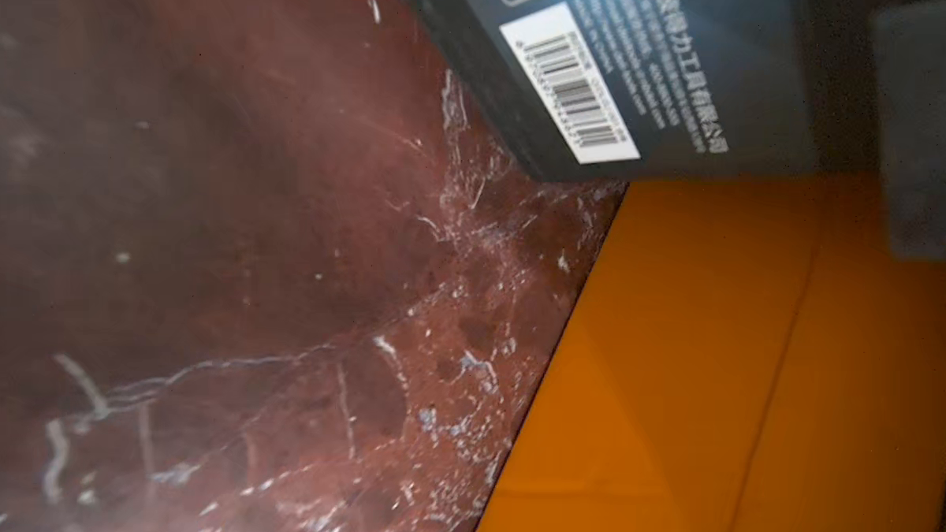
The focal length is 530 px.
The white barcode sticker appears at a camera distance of 4.7 in.
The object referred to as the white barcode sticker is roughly 1.6 in long.
